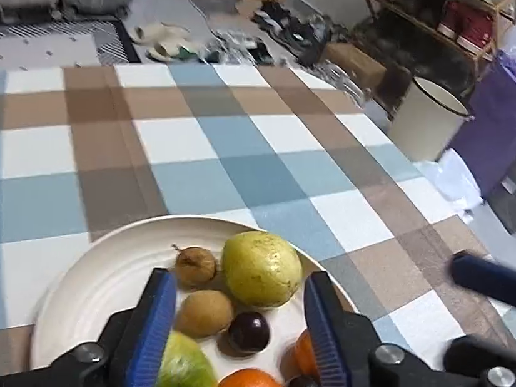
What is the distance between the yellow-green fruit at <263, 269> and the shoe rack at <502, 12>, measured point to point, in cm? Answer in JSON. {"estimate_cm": 156.6}
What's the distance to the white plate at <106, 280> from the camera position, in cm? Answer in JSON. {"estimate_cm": 22.1}
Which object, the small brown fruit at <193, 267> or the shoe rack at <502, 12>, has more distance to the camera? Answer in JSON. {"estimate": "shoe rack"}
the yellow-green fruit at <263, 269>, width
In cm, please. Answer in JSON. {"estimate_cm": 4.8}
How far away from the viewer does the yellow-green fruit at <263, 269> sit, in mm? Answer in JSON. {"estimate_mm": 219}
